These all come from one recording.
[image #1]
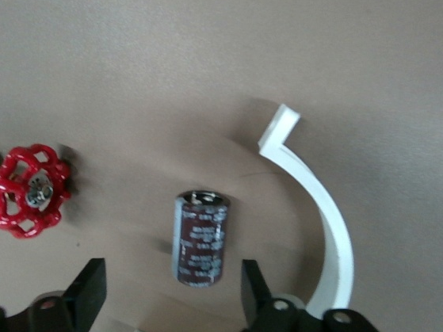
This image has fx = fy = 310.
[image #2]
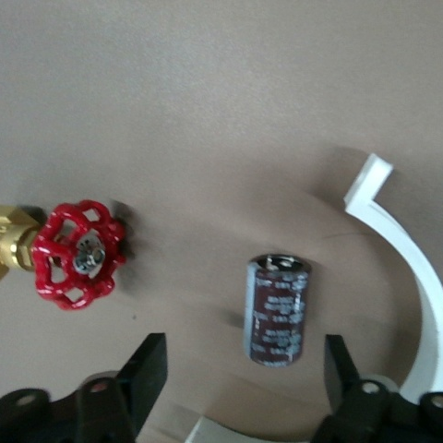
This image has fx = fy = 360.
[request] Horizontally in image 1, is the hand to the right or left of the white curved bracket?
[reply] Left
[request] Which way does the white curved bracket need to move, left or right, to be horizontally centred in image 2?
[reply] Left
